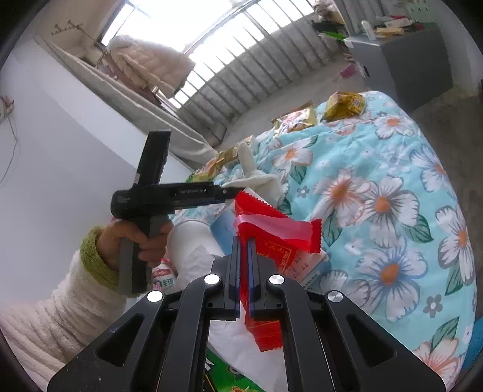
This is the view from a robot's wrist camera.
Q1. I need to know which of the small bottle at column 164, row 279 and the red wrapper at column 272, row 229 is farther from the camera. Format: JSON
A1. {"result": "small bottle"}

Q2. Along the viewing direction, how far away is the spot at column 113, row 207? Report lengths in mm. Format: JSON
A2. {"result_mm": 165}

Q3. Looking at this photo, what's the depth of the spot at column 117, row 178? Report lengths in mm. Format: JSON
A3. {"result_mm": 994}

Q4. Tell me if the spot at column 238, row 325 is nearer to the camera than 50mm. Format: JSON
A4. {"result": false}

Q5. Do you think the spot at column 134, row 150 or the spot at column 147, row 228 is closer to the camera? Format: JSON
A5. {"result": "spot at column 147, row 228"}

